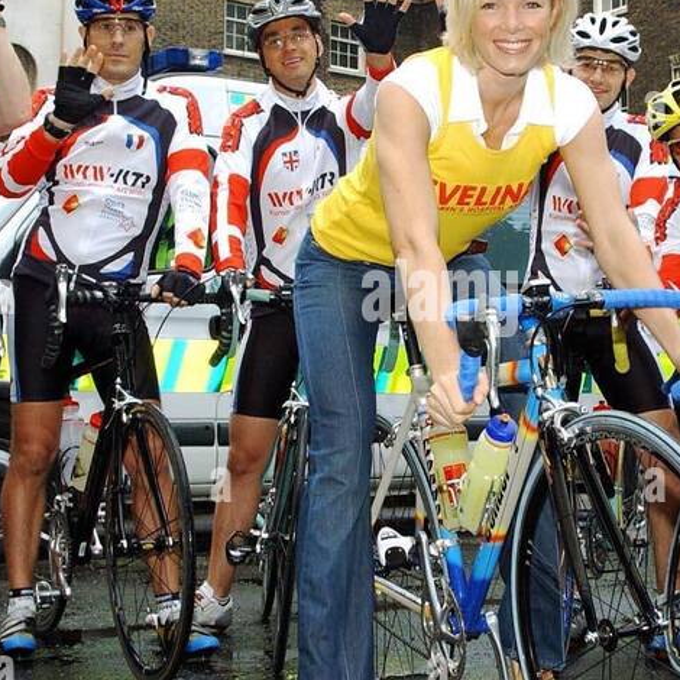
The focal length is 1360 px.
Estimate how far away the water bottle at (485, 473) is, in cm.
327.9
